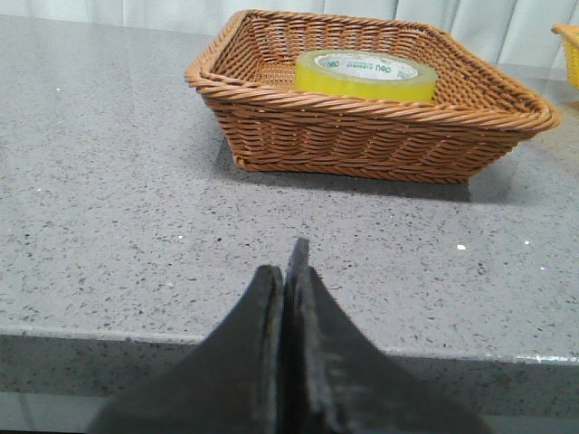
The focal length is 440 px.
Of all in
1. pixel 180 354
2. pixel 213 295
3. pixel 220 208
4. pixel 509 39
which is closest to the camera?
pixel 180 354

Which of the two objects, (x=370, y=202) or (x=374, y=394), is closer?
(x=374, y=394)

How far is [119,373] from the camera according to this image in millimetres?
185

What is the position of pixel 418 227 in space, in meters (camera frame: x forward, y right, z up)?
(0.271, 0.078, -0.019)

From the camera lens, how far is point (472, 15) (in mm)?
715

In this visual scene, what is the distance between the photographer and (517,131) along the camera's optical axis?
0.271 m

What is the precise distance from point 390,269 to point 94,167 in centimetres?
20.4

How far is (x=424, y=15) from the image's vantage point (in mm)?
709

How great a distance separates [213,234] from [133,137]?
14.5cm

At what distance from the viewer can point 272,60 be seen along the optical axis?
549 mm

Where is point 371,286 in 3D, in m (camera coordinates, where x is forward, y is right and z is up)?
(0.220, 0.040, -0.044)

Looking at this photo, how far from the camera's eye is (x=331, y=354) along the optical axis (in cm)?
7.3

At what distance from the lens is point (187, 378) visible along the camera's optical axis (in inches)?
2.57

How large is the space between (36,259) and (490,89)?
339mm

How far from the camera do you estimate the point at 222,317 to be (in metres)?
0.193

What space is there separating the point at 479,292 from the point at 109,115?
12.57 inches

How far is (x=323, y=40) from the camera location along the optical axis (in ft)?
1.799

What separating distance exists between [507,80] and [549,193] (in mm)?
95

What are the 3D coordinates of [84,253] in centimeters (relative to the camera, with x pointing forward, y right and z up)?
(22.2, -10.2, -2.8)

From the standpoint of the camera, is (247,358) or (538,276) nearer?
(247,358)

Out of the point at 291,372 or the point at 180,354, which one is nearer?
the point at 291,372

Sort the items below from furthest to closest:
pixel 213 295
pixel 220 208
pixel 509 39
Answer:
pixel 509 39, pixel 220 208, pixel 213 295

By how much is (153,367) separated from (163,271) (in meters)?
0.047
